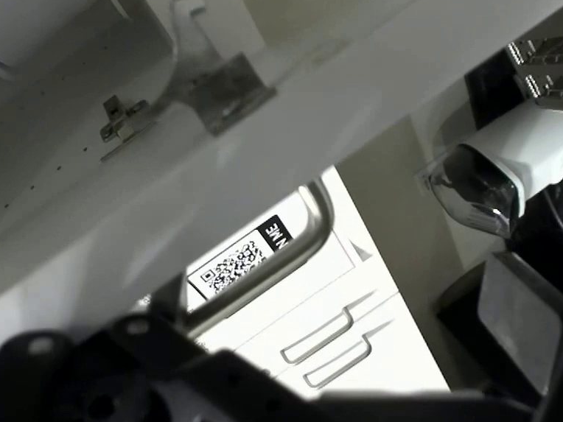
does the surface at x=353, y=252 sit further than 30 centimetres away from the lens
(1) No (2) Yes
(2)

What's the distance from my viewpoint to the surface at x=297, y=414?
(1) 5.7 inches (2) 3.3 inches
(2)

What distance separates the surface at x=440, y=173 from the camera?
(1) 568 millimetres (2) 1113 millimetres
(2)

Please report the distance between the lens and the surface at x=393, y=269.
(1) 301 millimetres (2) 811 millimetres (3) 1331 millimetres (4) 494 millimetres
(3)

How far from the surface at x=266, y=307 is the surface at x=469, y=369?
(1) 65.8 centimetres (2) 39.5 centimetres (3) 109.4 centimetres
(3)

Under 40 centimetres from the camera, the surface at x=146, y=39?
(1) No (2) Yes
(1)

